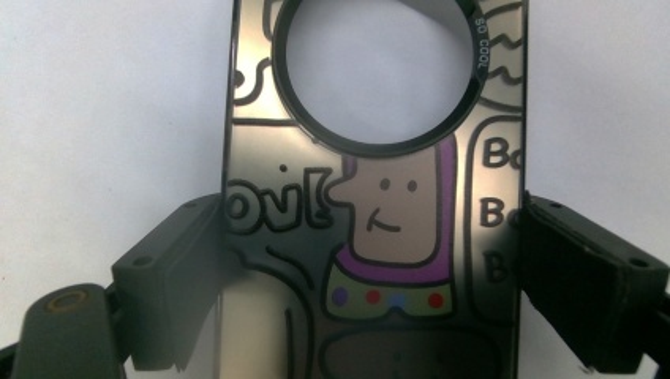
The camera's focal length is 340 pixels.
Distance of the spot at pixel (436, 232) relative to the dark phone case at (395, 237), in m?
~0.010 meters
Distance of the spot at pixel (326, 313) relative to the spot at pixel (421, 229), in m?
~0.029 meters
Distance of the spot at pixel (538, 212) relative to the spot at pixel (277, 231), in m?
~0.059 meters
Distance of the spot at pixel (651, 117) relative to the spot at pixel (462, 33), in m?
~0.060 meters
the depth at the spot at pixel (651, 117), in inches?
~3.9 inches
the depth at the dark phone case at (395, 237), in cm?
~7.9 centimeters
